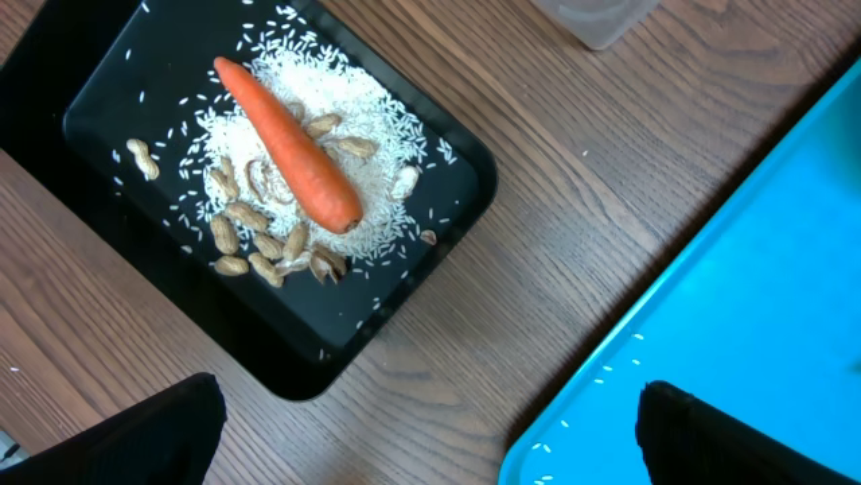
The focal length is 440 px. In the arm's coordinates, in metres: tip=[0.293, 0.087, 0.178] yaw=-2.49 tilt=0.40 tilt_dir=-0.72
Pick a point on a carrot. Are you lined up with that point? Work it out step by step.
Carrot: pixel (327, 197)
Where the gripper would land: (455, 280)
Error right in the image ≈ -0.069 m
Error up in the image ≈ 0.049 m
Image right, in the arm's axes = (cos(yaw), sin(yaw)) = (cos(-2.49), sin(-2.49)) = (-0.795, -0.606)
Image up, in the arm's axes = (-sin(yaw), cos(yaw)) = (0.606, -0.795)
Move = error right × image right + error up × image up = -0.069 × (-0.795, -0.606) + 0.049 × (0.606, -0.795) = (0.085, 0.003) m
New position = tip + move = (0.293, 0.087) + (0.085, 0.003) = (0.378, 0.090) m
Distance to move = √(0.085² + 0.003²) = 0.085 m
Lined up (within 0.02 m)? 0.085 ≥ 0.02, so no
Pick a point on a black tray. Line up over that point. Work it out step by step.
Black tray: pixel (73, 112)
Where the gripper would land: (455, 280)
Error right in the image ≈ -0.256 m
Error up in the image ≈ 0.106 m
Image right, in the arm's axes = (cos(yaw), sin(yaw)) = (cos(-2.49), sin(-2.49)) = (-0.795, -0.606)
Image up, in the arm's axes = (-sin(yaw), cos(yaw)) = (0.606, -0.795)
Move = error right × image right + error up × image up = -0.256 × (-0.795, -0.606) + 0.106 × (0.606, -0.795) = (0.268, 0.071) m
New position = tip + move = (0.293, 0.087) + (0.268, 0.071) = (0.561, 0.158) m
Distance to move = √(0.268² + 0.071²) = 0.277 m
Already lined up (within 0.02 m)? 0.277 ≥ 0.02, so no
